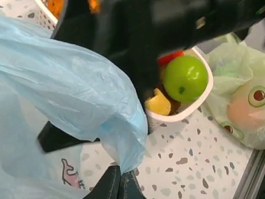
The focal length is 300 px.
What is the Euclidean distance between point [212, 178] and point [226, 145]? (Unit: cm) 10.4 centimetres
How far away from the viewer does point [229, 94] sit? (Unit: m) 0.651 metres
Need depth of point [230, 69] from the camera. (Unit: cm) 65.5 centimetres
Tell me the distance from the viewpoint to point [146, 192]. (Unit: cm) 48.1 centimetres
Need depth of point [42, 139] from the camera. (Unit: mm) 212 millimetres
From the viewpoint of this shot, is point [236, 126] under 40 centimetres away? No
